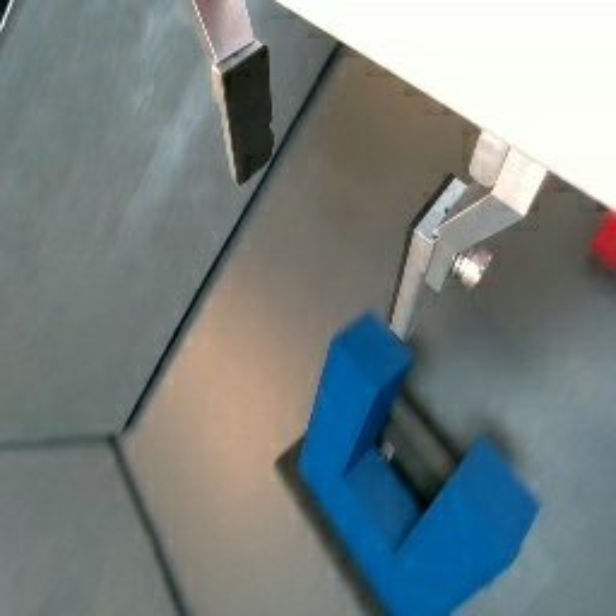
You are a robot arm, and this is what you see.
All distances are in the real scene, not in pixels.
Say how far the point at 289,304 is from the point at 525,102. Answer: 0.254 meters.
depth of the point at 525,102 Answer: 0.058 meters.
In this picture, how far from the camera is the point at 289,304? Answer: 0.307 meters.
